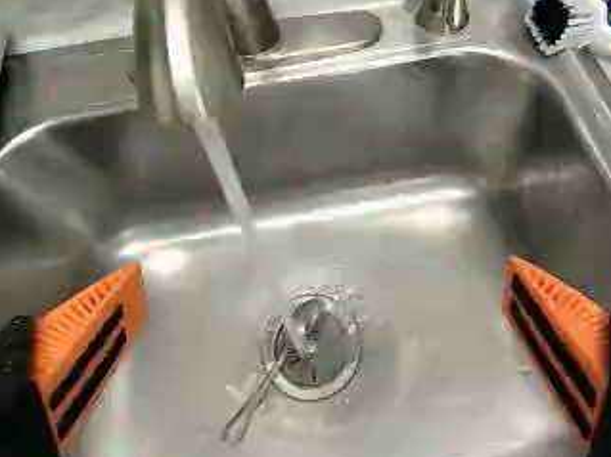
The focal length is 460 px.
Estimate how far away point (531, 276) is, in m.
0.159
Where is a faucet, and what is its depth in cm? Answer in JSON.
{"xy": [194, 33], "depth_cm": 20.5}
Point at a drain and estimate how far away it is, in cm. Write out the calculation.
Pixel: (316, 375)
Edges: (275, 386), (350, 311)
Size in pixels = sqrt((350 - 275)^2 + (386 - 311)^2) = 106 px
Actual size: about 11.5 cm
Distance = focal length * actual size / size in pixels = 460 * 11.5 / 106 = 49.9 cm
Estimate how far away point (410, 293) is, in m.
0.533
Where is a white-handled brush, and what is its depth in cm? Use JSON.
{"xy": [567, 18], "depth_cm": 38.9}
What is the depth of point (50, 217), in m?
0.476
